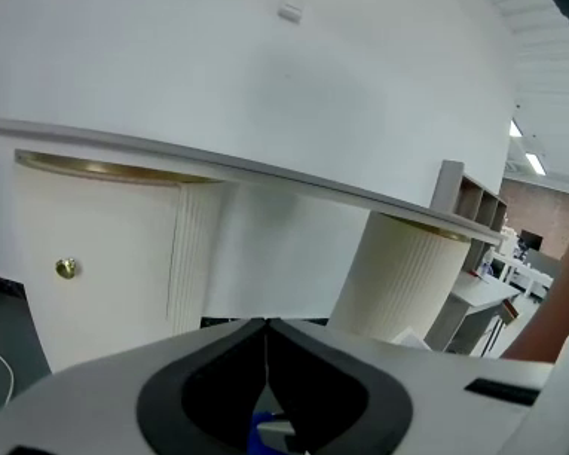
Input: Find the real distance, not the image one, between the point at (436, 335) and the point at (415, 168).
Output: 0.866 m
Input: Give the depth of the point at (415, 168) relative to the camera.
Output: 1.016 m
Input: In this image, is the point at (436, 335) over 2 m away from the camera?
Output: no
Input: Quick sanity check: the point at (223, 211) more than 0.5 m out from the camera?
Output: yes
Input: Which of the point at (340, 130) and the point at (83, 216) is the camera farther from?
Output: the point at (340, 130)
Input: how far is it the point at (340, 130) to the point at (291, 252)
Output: 0.532 m
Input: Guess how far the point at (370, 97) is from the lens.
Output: 0.822 m
